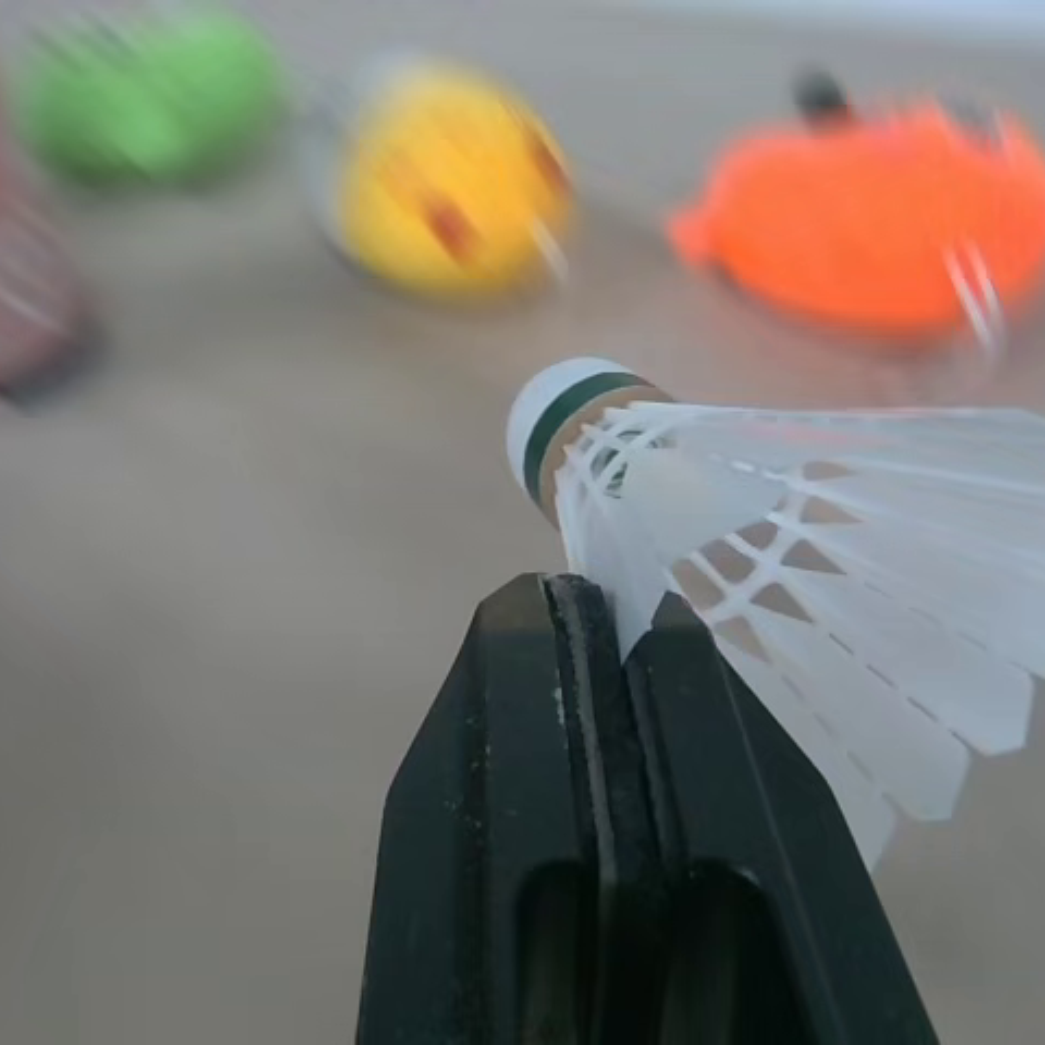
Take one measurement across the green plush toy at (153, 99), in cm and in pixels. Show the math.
Actual size ≈ 9.6 cm
Endpoints: (23, 111), (283, 89)
Apparent size = √((283 - 23)² + (111 - 89)²) = 261 px
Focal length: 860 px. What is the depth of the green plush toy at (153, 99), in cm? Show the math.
Distance = focal length · actual size / apparent size = 860 · 9.6 / 261 = 31.6 cm
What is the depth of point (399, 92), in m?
0.231
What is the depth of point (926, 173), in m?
0.199
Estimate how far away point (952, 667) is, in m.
0.120
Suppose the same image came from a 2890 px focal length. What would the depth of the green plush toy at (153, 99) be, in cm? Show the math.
Distance = focal length · actual size / apparent size = 2890 · 9.6 / 261 = 106.3 cm
